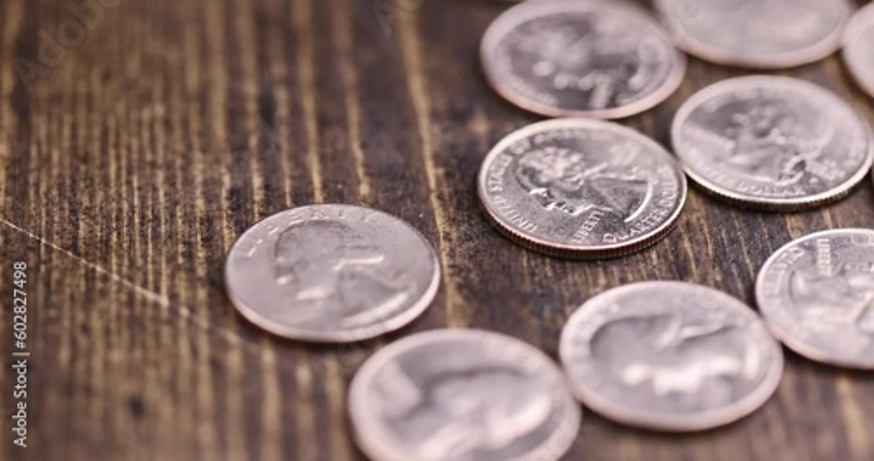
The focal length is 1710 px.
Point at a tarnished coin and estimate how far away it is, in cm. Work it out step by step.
Position in the image: (670, 357)
Edges: (560, 346), (782, 367)
Size in pixels = √((782 - 560)² + (367 - 346)²) = 223 px
Real size ≈ 2.4 cm
Distance = focal length · real size / size in pixels = 1710 · 2.4 / 223 = 18.4 cm
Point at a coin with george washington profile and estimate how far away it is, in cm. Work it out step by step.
Position in the image: (331, 273)
Edges: (226, 275), (439, 271)
Size in pixels = √((439 - 226)² + (275 - 271)²) = 213 px
Real size ≈ 2.4 cm
Distance = focal length · real size / size in pixels = 1710 · 2.4 / 213 = 19.3 cm
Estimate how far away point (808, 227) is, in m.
0.20
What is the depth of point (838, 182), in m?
0.21
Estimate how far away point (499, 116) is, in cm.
22.0
